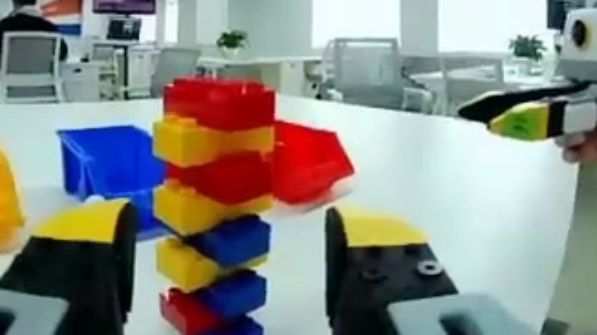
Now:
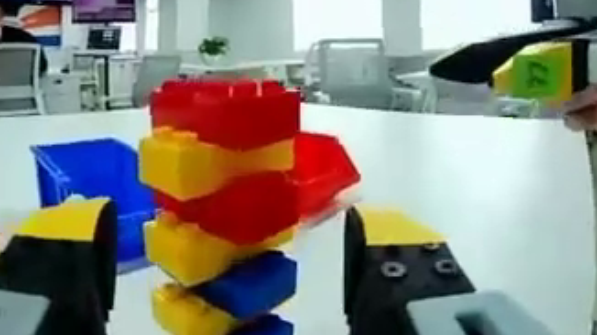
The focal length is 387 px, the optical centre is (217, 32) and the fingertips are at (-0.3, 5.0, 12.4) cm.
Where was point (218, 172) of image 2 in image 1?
[212, 149]
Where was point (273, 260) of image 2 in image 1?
[252, 222]
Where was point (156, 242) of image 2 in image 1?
[163, 200]
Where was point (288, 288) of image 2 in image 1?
[262, 246]
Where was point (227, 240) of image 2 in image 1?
[217, 201]
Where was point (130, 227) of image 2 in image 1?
[142, 200]
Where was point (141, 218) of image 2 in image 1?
[154, 194]
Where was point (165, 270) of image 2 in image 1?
[168, 225]
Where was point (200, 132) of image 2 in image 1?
[199, 118]
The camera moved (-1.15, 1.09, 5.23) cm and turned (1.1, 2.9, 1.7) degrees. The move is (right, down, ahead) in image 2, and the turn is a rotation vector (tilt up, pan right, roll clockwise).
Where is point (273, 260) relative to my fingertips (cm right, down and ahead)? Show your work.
Same point in image 1: (252, 222)
Lens distortion: too large to triangulate
Estimated depth ≈ 14.6 cm
Right of the camera ≈ 2.4 cm
Down from the camera ≈ 9.9 cm
From the fingertips = (right, down, depth) - fingertips = (2.4, 9.9, 14.6) - (-0.3, 5.0, 12.4) = (2.7, 4.9, 2.2) cm
Would closing now pinch that exact spot? no
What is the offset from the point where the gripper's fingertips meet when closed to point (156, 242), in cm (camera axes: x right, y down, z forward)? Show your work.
Same point in image 1: (163, 200)
Lens distortion: too large to triangulate
Estimated depth ≈ 14.4 cm
Right of the camera ≈ -2.6 cm
Down from the camera ≈ 8.8 cm
From the fingertips = (right, down, depth) - fingertips = (-2.6, 8.8, 14.4) - (-0.3, 5.0, 12.4) = (-2.3, 3.8, 2.0) cm
Would closing now pinch that exact spot? no
